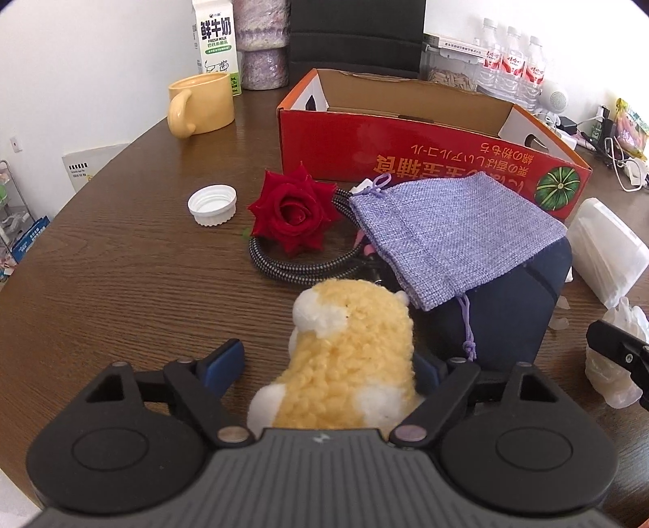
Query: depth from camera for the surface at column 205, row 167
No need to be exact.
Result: 31 cm
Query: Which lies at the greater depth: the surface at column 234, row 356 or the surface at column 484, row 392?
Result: the surface at column 234, row 356
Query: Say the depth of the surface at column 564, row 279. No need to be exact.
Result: 16 cm
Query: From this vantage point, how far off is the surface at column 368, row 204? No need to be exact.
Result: 19 cm
